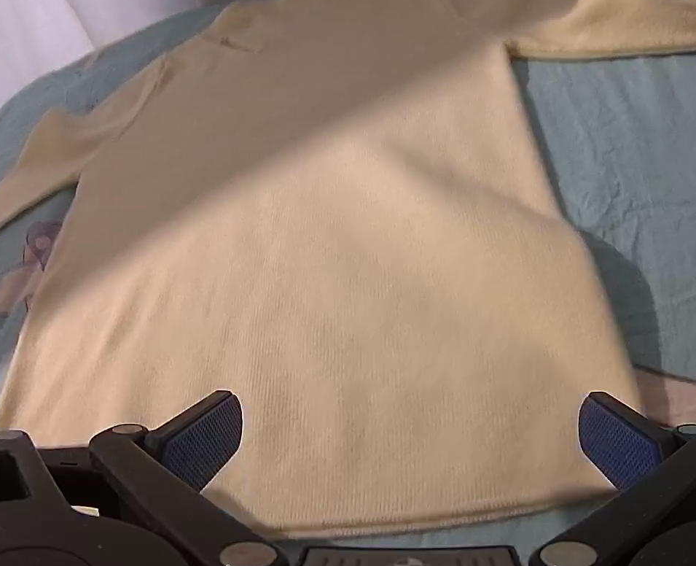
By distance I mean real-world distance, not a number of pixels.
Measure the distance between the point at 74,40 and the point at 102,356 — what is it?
65.0cm

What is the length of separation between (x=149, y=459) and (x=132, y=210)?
0.351m

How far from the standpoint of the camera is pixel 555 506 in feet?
0.612

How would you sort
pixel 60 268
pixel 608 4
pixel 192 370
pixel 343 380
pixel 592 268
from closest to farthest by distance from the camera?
pixel 592 268
pixel 343 380
pixel 192 370
pixel 608 4
pixel 60 268

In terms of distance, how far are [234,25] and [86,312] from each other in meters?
0.359

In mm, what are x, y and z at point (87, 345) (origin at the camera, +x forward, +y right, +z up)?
(325, -170, -41)

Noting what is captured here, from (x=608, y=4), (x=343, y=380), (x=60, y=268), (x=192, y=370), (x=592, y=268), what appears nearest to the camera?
(x=592, y=268)

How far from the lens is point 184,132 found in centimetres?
44.2

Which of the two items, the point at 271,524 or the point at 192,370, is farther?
the point at 192,370

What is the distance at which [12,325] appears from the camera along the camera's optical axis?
1.246ft

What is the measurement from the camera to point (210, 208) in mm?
361

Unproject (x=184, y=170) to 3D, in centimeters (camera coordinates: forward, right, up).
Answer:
(40.4, -12.8, 8.6)

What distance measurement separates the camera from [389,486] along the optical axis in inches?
8.41

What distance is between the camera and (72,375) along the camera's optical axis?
313mm

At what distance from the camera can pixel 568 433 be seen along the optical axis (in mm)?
199

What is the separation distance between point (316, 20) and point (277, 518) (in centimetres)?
44.8

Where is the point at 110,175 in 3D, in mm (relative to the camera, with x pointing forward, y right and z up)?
(441, -210, 92)

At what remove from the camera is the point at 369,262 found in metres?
0.285

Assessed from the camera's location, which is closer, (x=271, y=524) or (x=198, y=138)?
(x=271, y=524)

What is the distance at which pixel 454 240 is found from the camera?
264mm

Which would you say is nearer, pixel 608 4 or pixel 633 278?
pixel 633 278

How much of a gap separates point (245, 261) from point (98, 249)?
5.61 inches

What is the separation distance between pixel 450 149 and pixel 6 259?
1.345 ft
